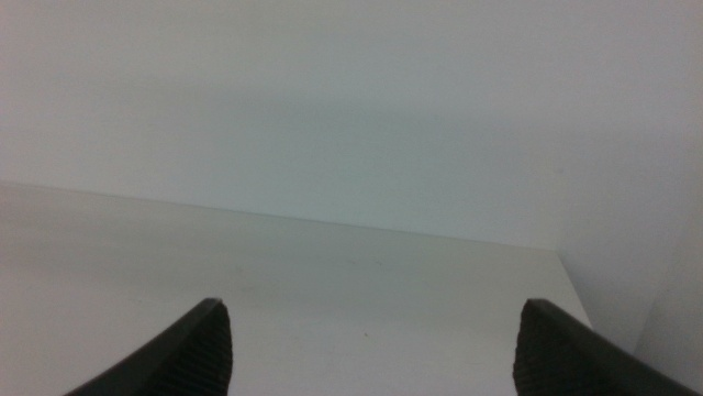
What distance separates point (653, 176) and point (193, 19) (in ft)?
1.899

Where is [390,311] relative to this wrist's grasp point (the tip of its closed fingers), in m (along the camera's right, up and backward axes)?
(0.034, -0.087, -0.395)

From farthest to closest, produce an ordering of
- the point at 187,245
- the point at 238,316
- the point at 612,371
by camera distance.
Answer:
the point at 187,245 > the point at 238,316 > the point at 612,371

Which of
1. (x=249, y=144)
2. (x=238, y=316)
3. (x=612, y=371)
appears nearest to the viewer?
(x=612, y=371)

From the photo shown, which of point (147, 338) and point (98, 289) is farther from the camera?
point (98, 289)

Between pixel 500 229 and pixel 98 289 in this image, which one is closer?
pixel 98 289

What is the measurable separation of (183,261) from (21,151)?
330 mm

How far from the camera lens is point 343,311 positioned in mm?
508

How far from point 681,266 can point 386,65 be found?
0.448 metres

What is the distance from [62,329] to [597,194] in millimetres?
602

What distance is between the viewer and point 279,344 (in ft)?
1.500

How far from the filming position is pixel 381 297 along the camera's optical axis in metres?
0.534

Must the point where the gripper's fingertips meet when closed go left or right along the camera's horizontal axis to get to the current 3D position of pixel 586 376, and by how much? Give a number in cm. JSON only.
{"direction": "right", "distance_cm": 3.5}

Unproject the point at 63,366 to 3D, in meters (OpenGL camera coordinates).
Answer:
(-0.239, -0.141, -0.413)

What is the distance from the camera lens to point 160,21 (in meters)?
0.594

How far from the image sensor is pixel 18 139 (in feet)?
2.259

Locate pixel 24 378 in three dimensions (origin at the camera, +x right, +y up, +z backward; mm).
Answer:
(-262, -146, -398)

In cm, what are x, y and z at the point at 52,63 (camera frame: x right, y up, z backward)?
(-38.0, 16.9, -63.3)

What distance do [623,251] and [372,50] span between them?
0.411 m

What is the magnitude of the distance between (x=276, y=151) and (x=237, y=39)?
14.4cm

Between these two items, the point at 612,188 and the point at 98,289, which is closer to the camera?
the point at 98,289

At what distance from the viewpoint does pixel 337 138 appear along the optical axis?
2.062 ft

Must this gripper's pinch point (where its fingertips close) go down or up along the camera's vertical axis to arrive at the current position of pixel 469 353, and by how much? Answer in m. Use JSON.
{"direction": "down", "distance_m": 0.115}

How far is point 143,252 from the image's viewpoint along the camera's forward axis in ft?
1.875

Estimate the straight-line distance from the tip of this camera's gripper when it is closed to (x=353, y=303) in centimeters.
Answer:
41.1

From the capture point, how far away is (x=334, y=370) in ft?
1.426

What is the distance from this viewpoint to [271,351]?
0.448 m
